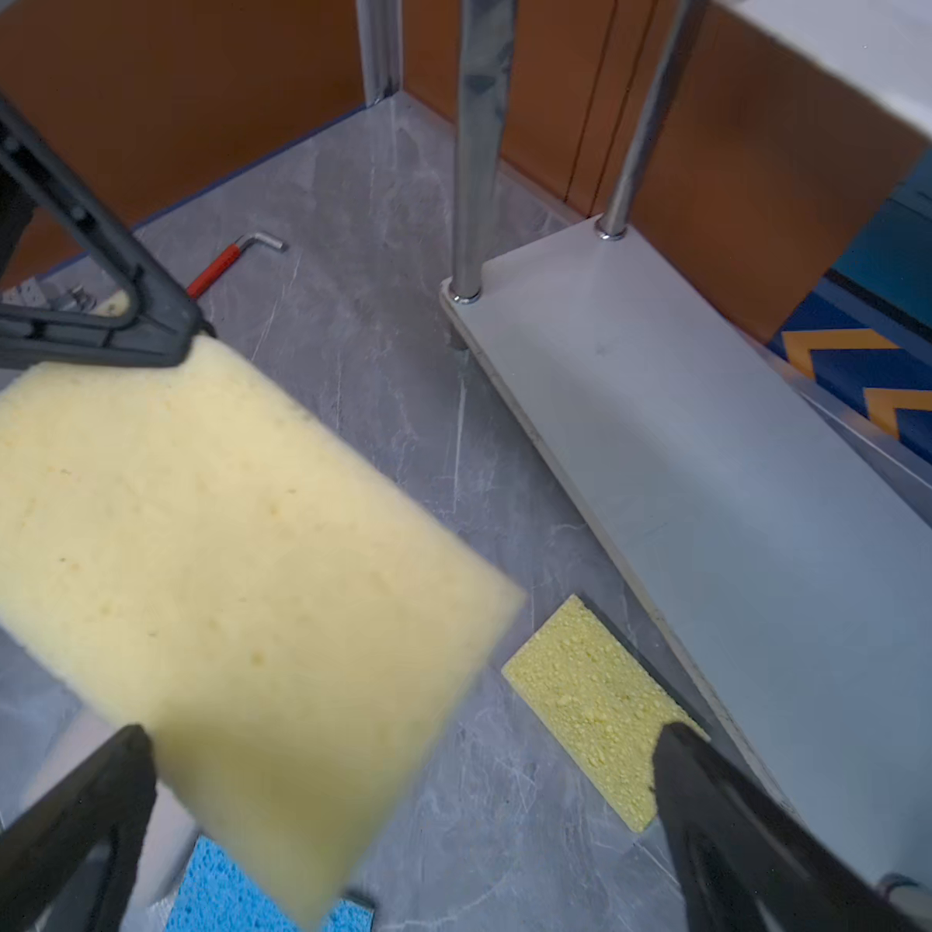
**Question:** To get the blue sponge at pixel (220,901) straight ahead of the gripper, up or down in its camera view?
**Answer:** down

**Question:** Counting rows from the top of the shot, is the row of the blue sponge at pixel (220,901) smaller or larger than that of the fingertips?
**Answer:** larger

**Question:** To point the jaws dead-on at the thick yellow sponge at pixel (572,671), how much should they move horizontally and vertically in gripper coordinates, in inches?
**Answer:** right: 4.7; down: 8.3

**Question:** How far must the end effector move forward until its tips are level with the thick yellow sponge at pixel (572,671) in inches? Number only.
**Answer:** 8.3

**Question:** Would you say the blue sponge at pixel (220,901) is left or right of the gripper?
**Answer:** left

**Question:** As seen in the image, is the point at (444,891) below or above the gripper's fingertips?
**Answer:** below

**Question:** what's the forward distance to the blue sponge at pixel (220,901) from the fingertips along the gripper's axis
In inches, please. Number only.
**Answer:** 4.3

